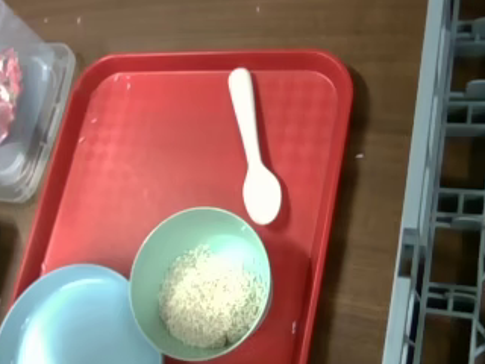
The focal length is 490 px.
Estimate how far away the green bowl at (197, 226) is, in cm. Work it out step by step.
Actual span ~ 11.9 cm
Edge pixels: (200, 208), (200, 360)
Apparent span = 360 - 208 = 152 px
Distance = focal length * actual span / apparent span = 490 * 11.9 / 152 = 38.4 cm
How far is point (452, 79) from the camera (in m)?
0.39
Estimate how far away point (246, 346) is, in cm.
39.8
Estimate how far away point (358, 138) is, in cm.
41.3
